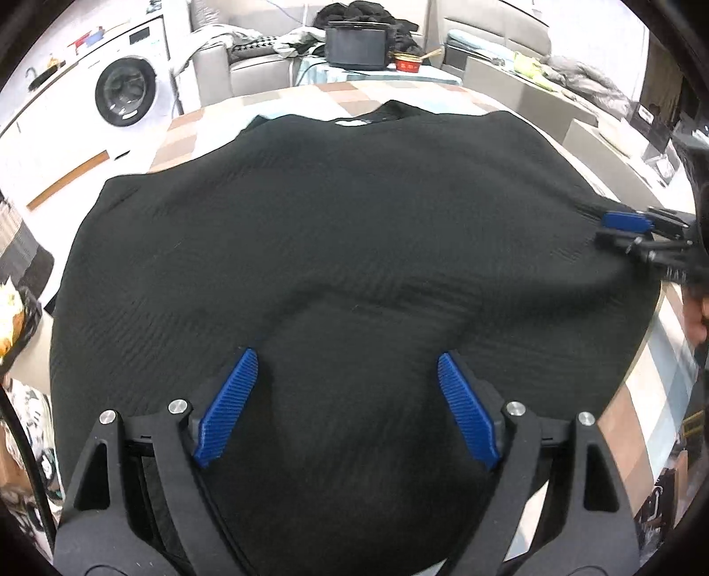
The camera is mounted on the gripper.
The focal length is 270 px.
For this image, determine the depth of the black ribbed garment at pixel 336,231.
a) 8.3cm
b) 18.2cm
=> b)
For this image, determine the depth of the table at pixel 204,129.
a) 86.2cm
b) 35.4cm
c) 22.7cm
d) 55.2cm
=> b)
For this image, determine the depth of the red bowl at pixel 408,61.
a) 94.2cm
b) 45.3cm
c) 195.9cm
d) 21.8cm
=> a)
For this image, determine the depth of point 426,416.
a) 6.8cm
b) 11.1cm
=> b)
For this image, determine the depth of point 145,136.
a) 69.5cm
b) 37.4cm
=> b)
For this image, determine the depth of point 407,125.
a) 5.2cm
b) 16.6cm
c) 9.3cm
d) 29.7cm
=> d)
